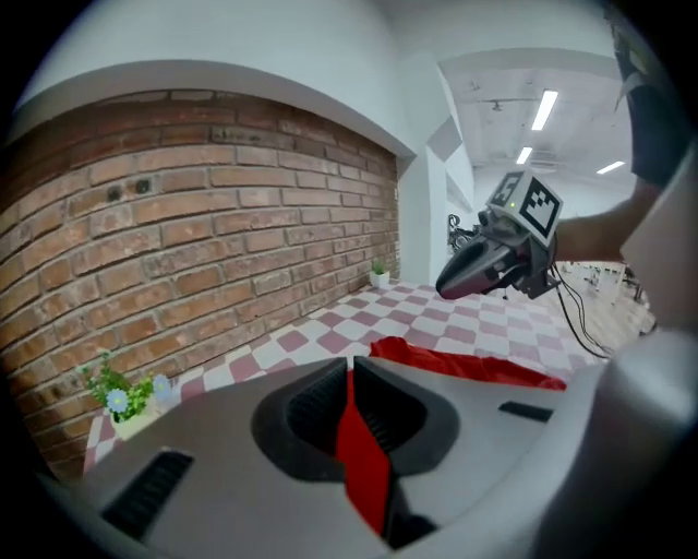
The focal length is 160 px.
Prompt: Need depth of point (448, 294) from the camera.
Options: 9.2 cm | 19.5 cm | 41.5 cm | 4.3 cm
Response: 19.5 cm

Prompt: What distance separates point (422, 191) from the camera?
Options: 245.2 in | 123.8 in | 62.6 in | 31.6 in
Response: 31.6 in

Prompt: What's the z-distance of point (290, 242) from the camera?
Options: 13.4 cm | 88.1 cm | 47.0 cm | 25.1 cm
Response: 47.0 cm

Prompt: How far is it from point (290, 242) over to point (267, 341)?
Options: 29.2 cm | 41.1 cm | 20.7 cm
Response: 29.2 cm

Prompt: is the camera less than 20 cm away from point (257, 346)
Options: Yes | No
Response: No

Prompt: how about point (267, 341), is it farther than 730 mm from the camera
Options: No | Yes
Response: No

